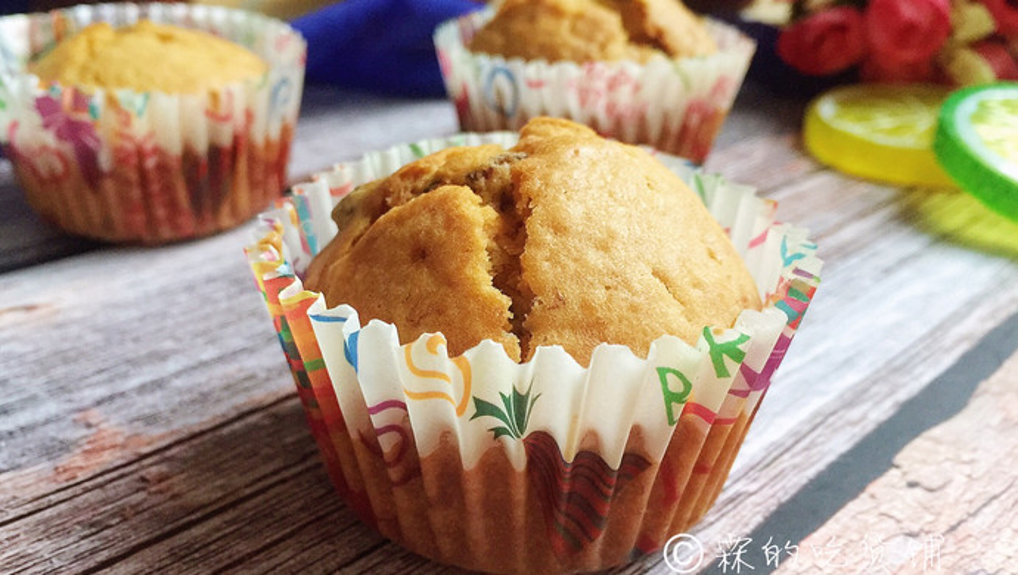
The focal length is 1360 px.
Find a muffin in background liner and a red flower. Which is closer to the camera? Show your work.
Muffin in background liner: pixel (599, 89), depth ≈ 27.0 cm
Red flower: pixel (823, 42), depth ≈ 31.9 cm
Compare the depths: 27.0 < 31.9
Answer: muffin in background liner
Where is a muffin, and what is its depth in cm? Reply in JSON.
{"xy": [536, 246], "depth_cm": 19.3}
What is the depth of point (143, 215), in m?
0.26
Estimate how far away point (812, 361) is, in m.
0.24
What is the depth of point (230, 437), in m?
0.22
